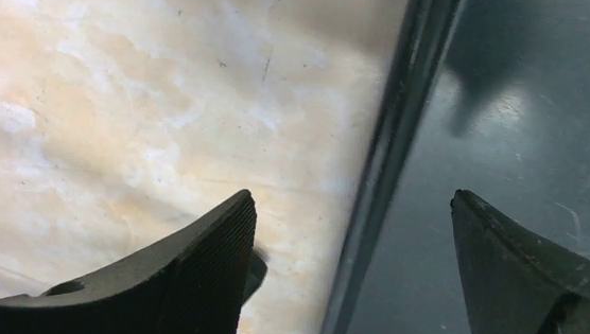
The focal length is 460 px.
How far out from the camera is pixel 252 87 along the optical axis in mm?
167

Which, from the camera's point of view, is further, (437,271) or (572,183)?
(437,271)

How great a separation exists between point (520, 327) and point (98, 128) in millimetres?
177

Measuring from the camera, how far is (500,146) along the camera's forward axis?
0.155 metres

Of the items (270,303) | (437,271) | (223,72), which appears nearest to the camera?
(223,72)

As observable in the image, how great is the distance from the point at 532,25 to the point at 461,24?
2.1cm

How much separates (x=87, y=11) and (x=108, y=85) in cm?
3.0

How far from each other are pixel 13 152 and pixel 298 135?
139mm

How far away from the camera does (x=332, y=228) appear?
8.08 inches

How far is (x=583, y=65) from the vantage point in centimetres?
12.8

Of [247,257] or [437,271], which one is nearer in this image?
[247,257]

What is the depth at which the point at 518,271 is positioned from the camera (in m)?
0.084

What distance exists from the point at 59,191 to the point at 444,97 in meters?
0.188

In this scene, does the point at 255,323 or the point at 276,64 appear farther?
the point at 255,323

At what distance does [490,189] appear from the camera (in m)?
0.168

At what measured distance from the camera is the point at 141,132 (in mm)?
196

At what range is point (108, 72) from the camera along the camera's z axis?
0.589ft

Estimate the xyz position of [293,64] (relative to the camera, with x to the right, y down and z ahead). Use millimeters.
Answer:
(0, -35, 156)

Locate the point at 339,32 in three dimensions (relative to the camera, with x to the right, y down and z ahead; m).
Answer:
(0.014, -0.043, 0.144)

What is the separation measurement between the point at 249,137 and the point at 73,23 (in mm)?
73

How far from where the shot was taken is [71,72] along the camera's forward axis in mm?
184

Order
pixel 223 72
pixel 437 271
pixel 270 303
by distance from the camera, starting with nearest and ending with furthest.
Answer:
1. pixel 223 72
2. pixel 437 271
3. pixel 270 303

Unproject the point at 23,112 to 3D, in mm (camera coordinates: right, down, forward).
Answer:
(-113, -23, 206)
